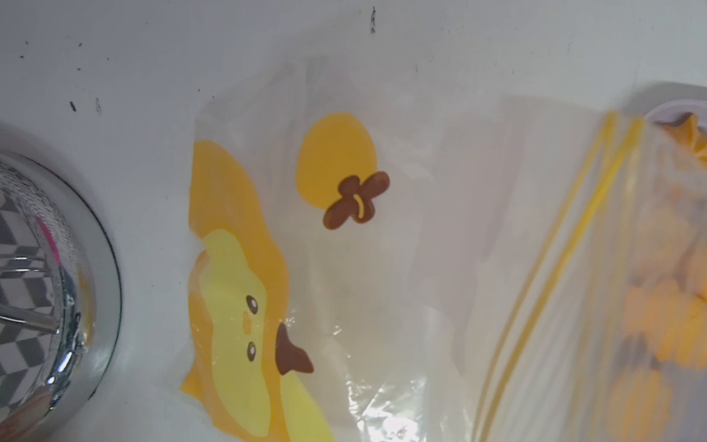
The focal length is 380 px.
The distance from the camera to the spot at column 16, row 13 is 27.5 cm.
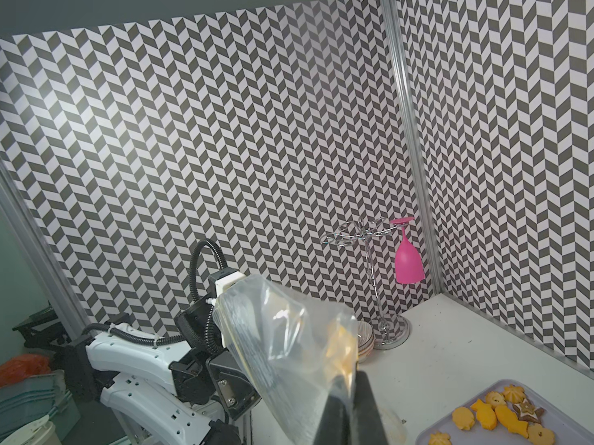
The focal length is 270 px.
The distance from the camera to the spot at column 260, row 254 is 77.4 cm.
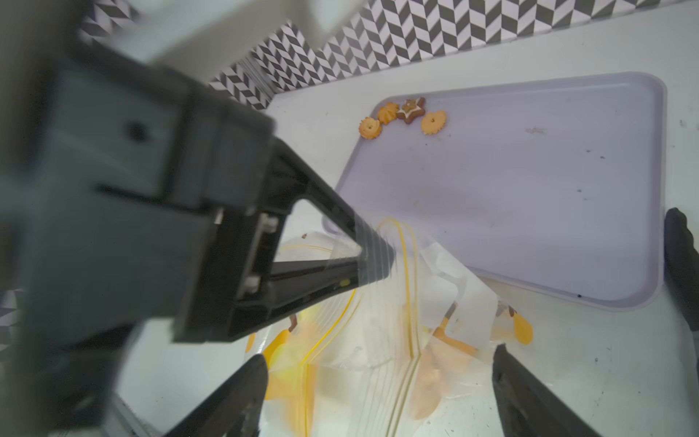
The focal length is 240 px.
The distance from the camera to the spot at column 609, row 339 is 20.1 cm.
